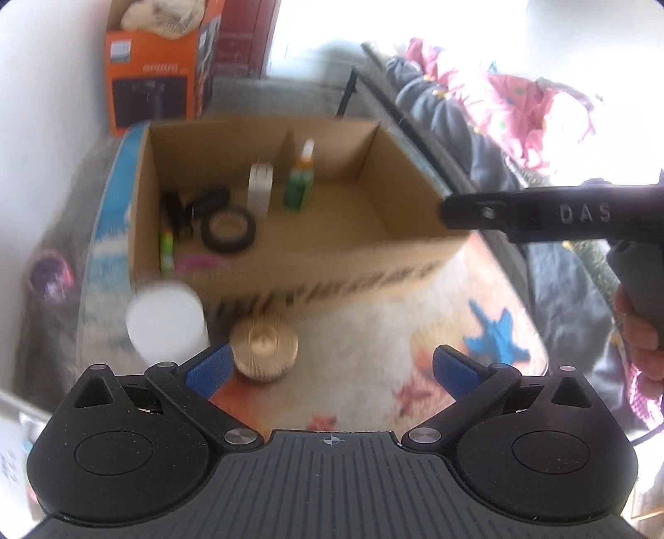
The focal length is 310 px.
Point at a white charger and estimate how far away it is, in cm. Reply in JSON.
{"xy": [260, 189], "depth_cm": 33.8}
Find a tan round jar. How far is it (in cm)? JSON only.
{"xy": [264, 346], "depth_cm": 23.5}
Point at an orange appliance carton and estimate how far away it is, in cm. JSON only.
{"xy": [152, 83], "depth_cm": 91.0}
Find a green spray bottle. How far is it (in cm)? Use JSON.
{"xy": [299, 183], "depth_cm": 35.4}
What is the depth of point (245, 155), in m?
0.353
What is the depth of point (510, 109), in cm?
71.4
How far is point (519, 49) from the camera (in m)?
1.574
